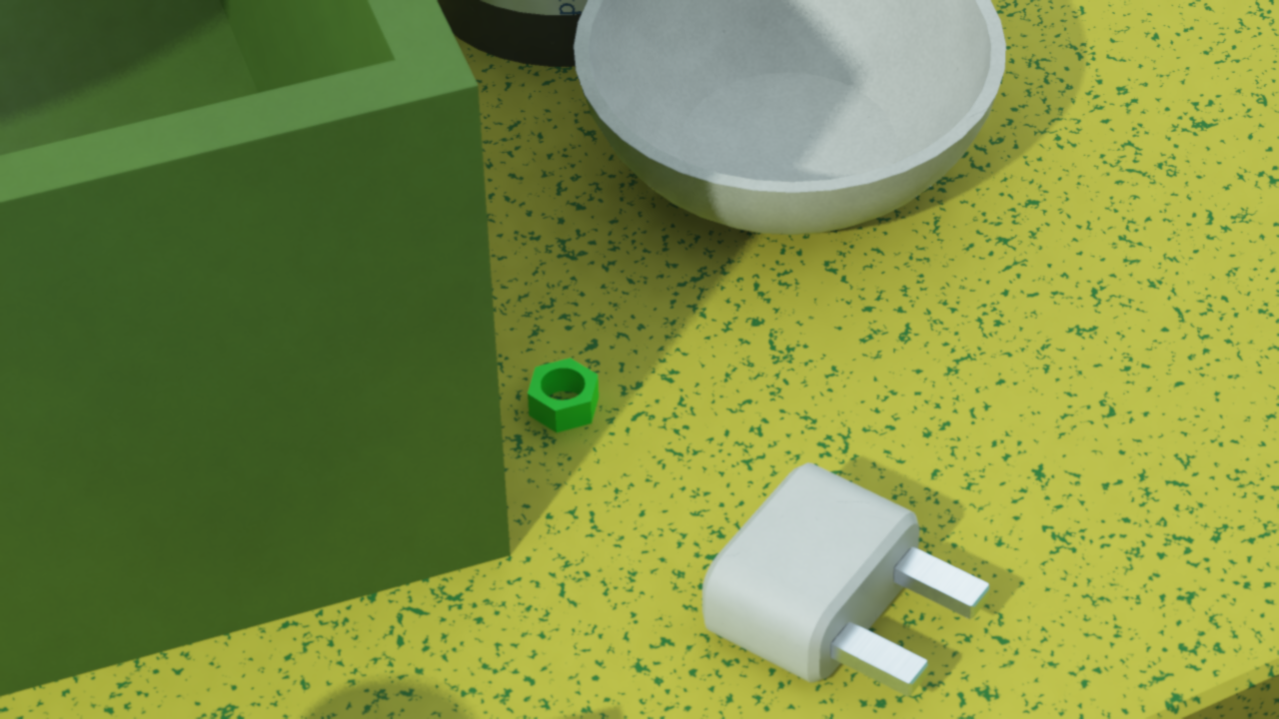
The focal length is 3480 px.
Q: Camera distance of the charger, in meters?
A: About 0.637 m.
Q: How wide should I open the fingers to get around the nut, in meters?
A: About 0.014 m.
